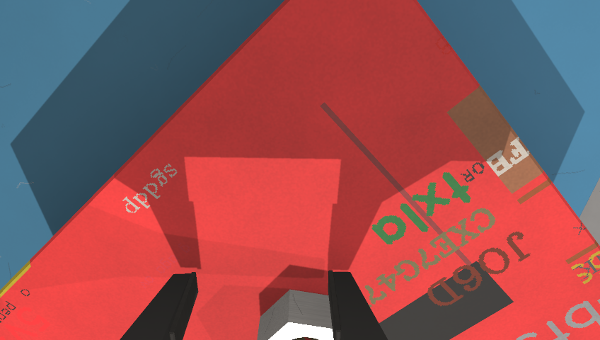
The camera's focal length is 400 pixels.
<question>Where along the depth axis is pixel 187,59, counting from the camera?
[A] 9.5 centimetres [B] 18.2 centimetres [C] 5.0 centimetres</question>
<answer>B</answer>
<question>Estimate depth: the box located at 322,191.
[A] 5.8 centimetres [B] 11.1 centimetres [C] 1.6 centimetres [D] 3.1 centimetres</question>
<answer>B</answer>
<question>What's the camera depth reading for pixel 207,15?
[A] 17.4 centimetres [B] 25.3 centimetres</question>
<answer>A</answer>
